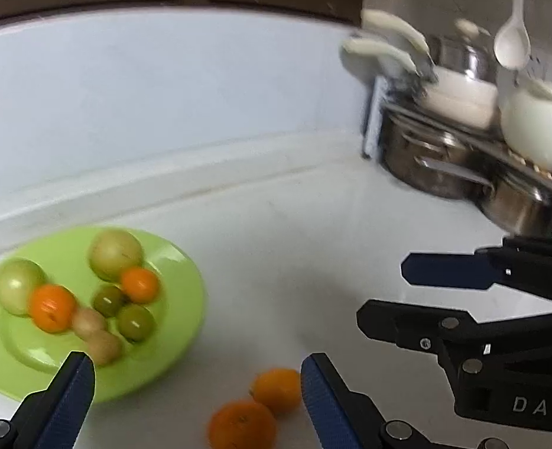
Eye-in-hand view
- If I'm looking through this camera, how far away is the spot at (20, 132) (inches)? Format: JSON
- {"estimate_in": 12.2}
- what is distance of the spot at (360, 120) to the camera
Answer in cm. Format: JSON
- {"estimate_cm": 69.1}
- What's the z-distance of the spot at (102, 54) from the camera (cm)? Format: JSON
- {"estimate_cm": 33.6}
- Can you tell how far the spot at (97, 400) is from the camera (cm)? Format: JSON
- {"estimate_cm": 19.6}
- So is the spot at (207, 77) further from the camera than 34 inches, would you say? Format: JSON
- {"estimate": false}
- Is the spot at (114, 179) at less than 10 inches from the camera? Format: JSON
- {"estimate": false}
